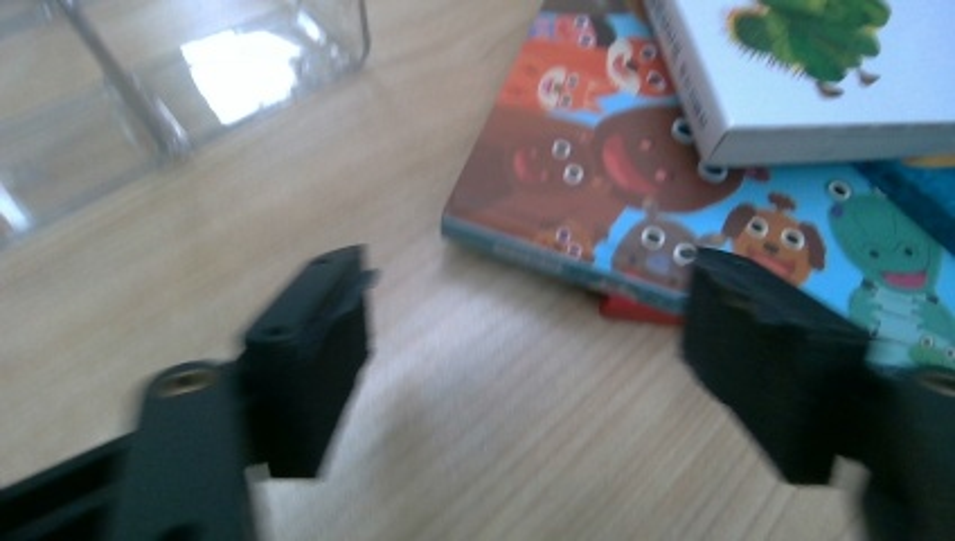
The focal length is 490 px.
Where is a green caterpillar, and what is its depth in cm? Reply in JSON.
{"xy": [814, 39], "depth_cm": 14.2}
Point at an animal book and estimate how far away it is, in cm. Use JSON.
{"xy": [814, 80], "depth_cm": 13.4}
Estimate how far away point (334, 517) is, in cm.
11.8
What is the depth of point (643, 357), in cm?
14.0
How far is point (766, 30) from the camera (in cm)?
14.3
